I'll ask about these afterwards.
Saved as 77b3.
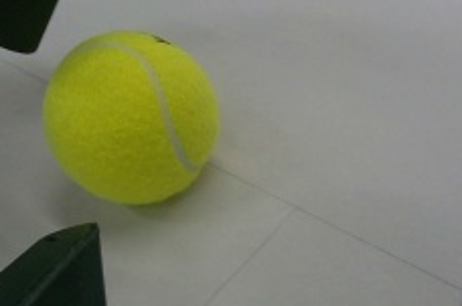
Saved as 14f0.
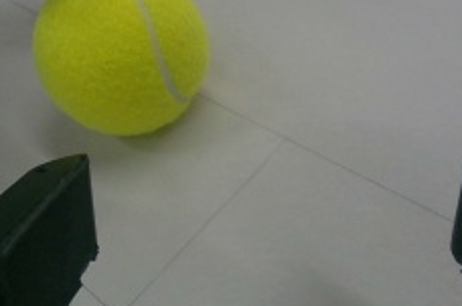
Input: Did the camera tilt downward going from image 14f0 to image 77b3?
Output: No
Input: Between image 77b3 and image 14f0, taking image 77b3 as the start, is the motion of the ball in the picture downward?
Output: No
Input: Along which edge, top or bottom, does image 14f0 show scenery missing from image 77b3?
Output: Bottom
